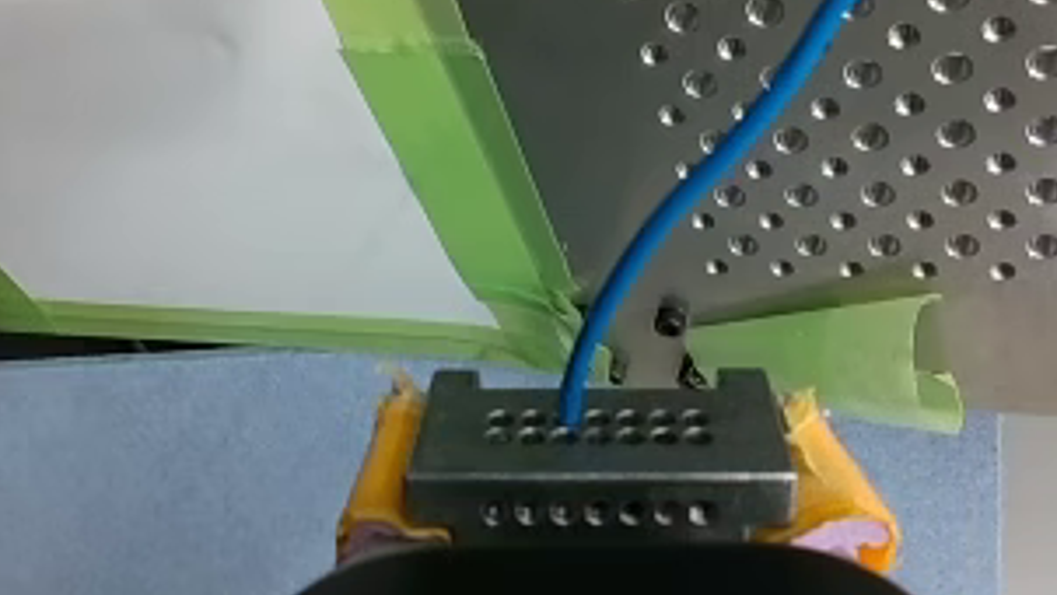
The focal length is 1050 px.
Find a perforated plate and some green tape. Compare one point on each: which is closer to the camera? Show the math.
Perforated plate: pixel (1041, 148), depth ~ 26.0 cm
Green tape: pixel (845, 351), depth ~ 33.2 cm
Depths: 26.0 < 33.2
Closer: perforated plate
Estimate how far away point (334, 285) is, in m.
0.407
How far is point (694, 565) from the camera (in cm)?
10.1
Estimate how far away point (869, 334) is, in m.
0.324
